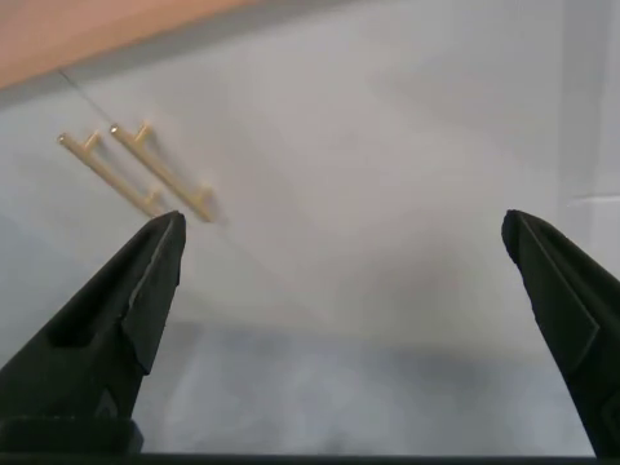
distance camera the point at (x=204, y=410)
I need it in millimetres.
1010 mm.
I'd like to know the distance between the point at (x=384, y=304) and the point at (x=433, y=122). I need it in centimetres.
About 34.8 cm apart.
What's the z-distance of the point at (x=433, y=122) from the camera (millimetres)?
Close to 313 mm.
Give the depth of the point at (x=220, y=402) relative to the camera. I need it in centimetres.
About 100.2 cm.
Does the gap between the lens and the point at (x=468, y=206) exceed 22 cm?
Yes.
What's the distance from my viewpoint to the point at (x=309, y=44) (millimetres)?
Depth: 286 mm.
